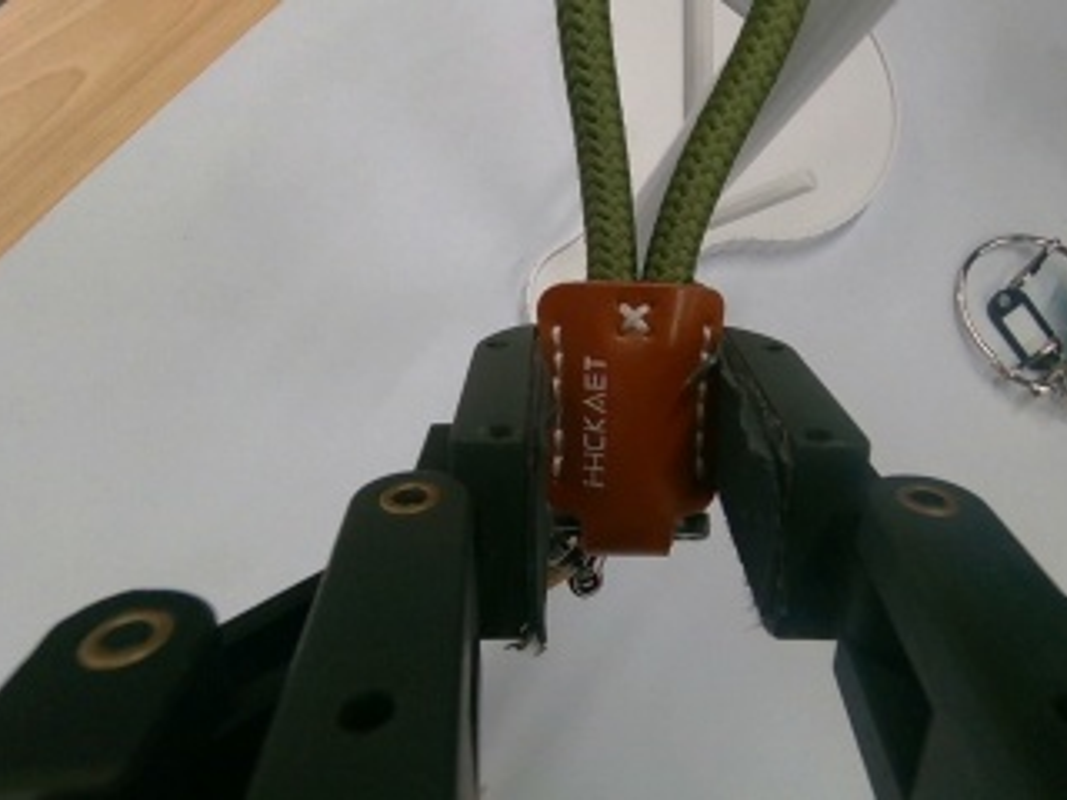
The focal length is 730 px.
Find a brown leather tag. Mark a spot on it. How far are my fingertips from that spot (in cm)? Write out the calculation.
Where the fingertips would meet: at (615, 369), depth ≈ 10.8 cm
Brown leather tag: at (628, 335), depth ≈ 9.8 cm
Ahead = object depth − fingertip depth = 9.8 − 10.8 = -1.0 cm
Right of the fingertips ≈ 0.1 cm
Down from the fingertips ≈ -0.4 cm
Total distance = √(ahead² + right² + down²) = √((-1.0)² + 0.1² + (-0.4)²) = 1.1 cm
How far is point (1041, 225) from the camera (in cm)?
39.6
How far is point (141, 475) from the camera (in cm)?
26.5
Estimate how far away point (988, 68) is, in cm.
40.8
